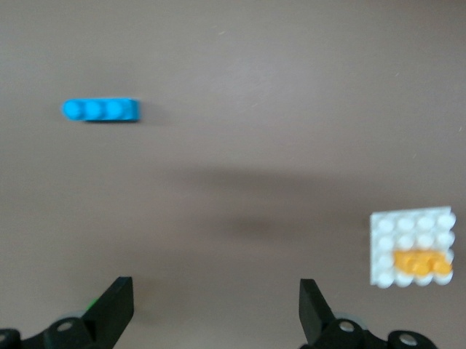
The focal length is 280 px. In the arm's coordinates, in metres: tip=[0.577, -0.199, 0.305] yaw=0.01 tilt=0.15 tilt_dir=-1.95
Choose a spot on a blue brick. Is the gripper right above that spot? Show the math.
Blue brick: pixel (91, 109)
Going straight down, the gripper lands at: (239, 173)
Error right in the picture ≈ -0.214 m
Error up in the picture ≈ 0.107 m
Picture right, in the arm's axes = (cos(yaw), sin(yaw)) = (cos(0.01), sin(0.01)) = (1.000, 0.010)
Picture up, in the arm's axes = (-sin(yaw), cos(yaw)) = (-0.010, 1.000)
Move = error right × picture right + error up × picture up = -0.214 × (1.000, 0.010) + 0.107 × (-0.010, 1.000) = (-0.215, 0.105) m
Goal = tip + move = (0.577, -0.199) + (-0.215, 0.105) = (0.362, -0.094) m
Length of the move = √((-0.215)² + 0.105²) = 0.239 m
Lined up (within 0.02 m)? 0.239 ≥ 0.02, so no
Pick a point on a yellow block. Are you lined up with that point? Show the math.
Yellow block: pixel (415, 262)
Going straight down, the gripper lands at: (239, 173)
Error right in the picture ≈ 0.277 m
Error up in the picture ≈ -0.137 m
Picture right, in the arm's axes = (cos(yaw), sin(yaw)) = (cos(0.01), sin(0.01)) = (1.000, 0.010)
Picture up, in the arm's axes = (-sin(yaw), cos(yaw)) = (-0.010, 1.000)
Move = error right × picture right + error up × picture up = 0.277 × (1.000, 0.010) + (-0.137) × (-0.010, 1.000) = (0.278, -0.134) m
Goal = tip + move = (0.577, -0.199) + (0.278, -0.134) = (0.855, -0.333) m
Length of the move = √(0.278² + (-0.134)²) = 0.309 m
Lined up (within 0.02 m)? 0.309 ≥ 0.02, so no
